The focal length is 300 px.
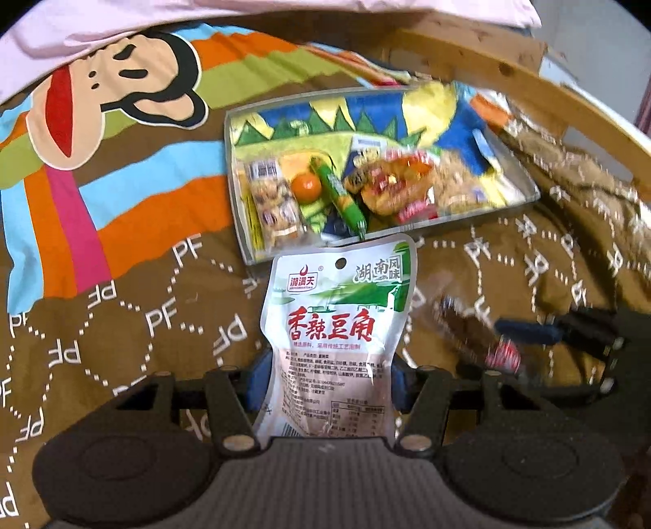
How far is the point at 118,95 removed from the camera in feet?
0.95

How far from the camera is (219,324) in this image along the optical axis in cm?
23.2

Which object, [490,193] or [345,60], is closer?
[490,193]

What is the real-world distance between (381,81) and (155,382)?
0.54 metres

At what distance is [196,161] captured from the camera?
0.32 meters

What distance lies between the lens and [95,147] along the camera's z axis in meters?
0.27

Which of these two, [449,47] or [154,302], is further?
[449,47]

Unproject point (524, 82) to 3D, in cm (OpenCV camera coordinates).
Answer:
(34.2, -35.0, 35.5)

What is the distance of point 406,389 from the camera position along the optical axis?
0.346ft

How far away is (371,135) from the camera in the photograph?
1.229 ft

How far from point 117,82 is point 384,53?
23.30 inches

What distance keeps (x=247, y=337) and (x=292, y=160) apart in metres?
0.23

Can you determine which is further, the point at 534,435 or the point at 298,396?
the point at 298,396

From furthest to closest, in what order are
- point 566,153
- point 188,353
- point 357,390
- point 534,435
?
point 566,153, point 188,353, point 357,390, point 534,435

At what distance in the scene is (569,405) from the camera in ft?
0.36

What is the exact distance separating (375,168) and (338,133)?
11.7 centimetres

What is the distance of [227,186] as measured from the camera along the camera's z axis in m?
0.32

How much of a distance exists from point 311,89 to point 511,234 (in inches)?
13.86

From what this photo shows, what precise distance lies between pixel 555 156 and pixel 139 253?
1.819 feet

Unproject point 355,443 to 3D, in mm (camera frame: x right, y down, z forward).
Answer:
(6, 36, 60)

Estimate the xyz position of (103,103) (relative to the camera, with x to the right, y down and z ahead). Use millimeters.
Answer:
(-319, -254, 281)

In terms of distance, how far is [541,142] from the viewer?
0.34 meters

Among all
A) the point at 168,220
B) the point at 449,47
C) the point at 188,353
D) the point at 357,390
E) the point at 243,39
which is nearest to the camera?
the point at 357,390
